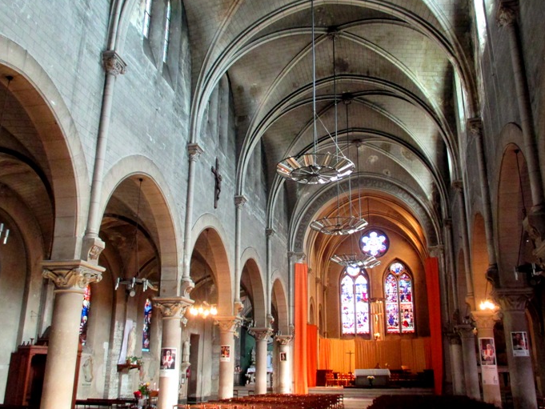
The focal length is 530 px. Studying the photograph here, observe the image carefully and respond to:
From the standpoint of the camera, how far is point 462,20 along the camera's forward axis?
1574 cm

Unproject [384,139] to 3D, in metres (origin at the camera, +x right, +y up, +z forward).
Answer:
(5.96, 3.45, 27.93)

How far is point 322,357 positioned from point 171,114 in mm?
26931

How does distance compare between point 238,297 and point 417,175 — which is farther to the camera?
point 417,175

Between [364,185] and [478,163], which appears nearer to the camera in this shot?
[478,163]

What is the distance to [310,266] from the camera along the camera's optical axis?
36257 mm

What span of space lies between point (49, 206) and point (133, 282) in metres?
5.83

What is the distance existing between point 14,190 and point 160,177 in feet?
19.8

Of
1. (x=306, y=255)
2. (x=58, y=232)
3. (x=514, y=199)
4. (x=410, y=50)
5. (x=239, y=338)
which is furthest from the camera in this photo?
(x=239, y=338)

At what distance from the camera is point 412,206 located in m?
31.8

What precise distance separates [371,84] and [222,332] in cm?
1229

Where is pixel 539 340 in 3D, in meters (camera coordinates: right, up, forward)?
(13.70, -6.97, 26.82)

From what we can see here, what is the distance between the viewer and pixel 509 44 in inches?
412

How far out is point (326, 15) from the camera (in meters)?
19.8

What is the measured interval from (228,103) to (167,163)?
7685 millimetres

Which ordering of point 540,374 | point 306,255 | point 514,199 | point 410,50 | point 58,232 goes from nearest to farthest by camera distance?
point 58,232
point 514,199
point 410,50
point 540,374
point 306,255

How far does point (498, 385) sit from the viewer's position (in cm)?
1772

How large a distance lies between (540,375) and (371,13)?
19681 millimetres

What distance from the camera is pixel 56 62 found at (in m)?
10.1

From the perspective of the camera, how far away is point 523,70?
9866mm

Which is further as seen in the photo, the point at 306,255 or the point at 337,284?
the point at 337,284

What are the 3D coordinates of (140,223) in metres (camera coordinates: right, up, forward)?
(-4.99, -0.73, 19.93)

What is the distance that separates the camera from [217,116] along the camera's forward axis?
20242mm
